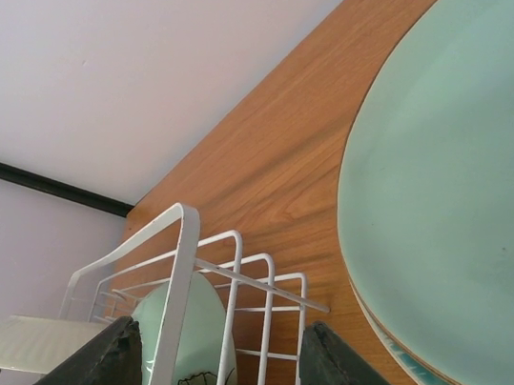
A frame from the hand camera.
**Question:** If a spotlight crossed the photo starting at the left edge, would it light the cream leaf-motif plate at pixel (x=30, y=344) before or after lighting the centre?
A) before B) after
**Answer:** A)

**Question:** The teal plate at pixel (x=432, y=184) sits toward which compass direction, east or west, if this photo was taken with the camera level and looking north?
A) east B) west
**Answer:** A)

